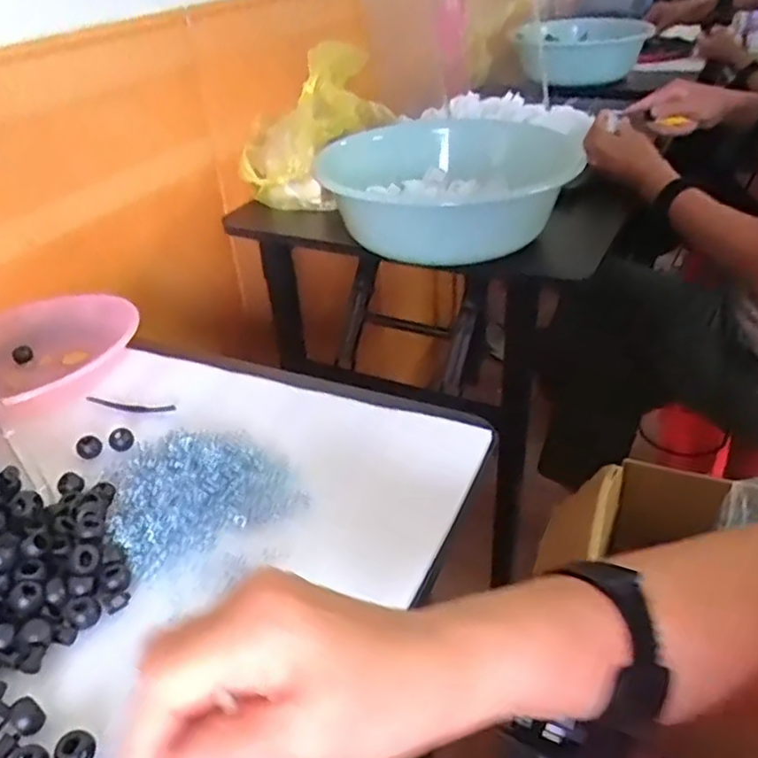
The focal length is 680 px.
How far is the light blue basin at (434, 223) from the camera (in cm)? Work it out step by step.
Endpoints: (314, 161), (587, 161)
True size ≈ 32.0 cm
Size in pixels = 587 − 314 = 273 px
Depth = focal length × true size ÷ size in pixels = 680 × 32.0 ÷ 273 = 79.7 cm
